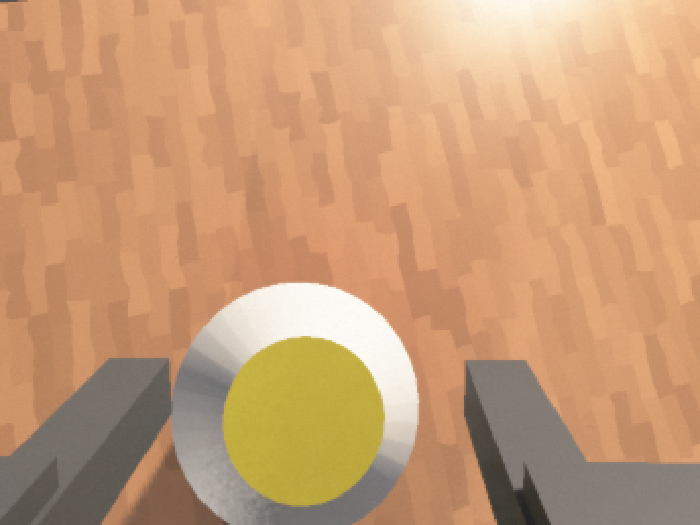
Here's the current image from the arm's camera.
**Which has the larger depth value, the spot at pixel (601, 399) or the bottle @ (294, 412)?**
spot at pixel (601, 399)

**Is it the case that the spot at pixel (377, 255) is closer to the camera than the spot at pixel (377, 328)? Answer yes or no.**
No

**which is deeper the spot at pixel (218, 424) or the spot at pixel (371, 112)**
spot at pixel (371, 112)

